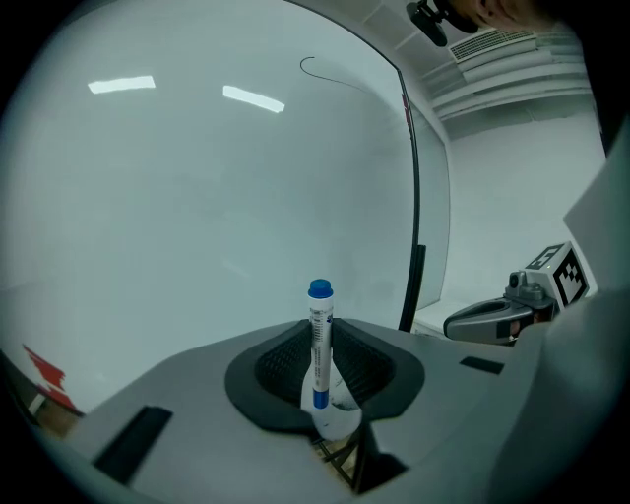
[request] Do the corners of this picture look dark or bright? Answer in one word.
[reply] Dark
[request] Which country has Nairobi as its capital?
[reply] Nairobi is the capital of Kenya.
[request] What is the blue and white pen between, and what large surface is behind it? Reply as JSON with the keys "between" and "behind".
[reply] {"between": "the two black gripper fingers", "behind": "a whiteboard"}
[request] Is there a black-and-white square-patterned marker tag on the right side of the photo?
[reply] Yes, a black-and-white patterned tag is visible on the right.
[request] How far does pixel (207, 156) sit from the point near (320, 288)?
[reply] 14.3cm
